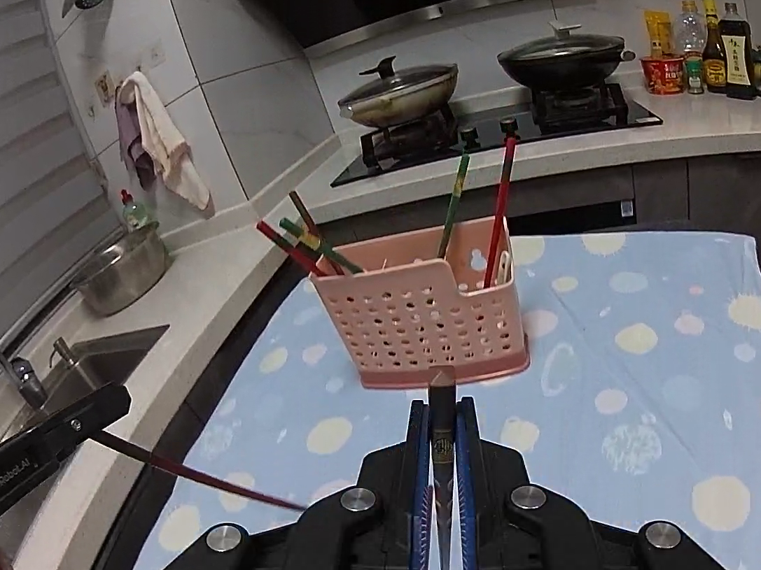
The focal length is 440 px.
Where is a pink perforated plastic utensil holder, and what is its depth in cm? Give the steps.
Location: (415, 312)
Edge pixels: (337, 328), (516, 291)
Apparent size = sqrt((516 - 337)^2 + (328 - 291)^2) = 183 px
True size: about 18.0 cm
Distance from the camera = focal length * true size / apparent size = 440 * 18.0 / 183 = 43.3 cm
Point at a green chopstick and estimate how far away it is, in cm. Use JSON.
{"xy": [462, 171], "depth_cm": 38.2}
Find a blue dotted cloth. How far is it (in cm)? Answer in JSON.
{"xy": [668, 394], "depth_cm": 35.3}
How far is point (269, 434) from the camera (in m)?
0.445
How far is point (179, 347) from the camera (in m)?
0.550
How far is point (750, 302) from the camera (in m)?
0.405
